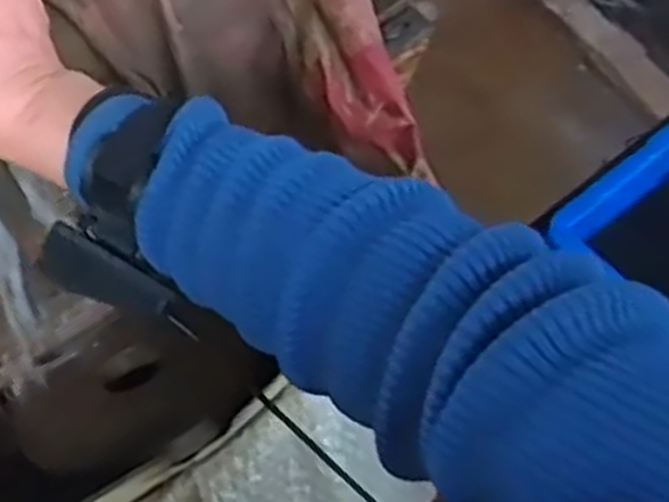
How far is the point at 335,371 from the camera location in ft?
1.208

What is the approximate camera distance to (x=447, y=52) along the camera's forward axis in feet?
5.659

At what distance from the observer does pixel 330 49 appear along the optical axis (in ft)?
2.107

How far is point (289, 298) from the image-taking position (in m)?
0.358

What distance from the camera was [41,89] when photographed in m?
0.426

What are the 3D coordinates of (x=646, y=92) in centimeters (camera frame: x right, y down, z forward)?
(54.3, -29.4, 182.5)

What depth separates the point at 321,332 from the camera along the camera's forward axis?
0.359 m

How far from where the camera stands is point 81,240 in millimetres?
415

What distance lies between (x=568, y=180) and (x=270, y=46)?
3.760 feet

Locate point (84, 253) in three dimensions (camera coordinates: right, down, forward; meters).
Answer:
(-0.119, 0.001, 0.416)

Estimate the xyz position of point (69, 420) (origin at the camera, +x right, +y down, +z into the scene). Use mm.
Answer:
(-208, 134, 685)

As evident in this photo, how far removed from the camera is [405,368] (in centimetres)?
33.8

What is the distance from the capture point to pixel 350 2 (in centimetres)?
61.2

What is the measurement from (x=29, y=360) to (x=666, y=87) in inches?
57.72
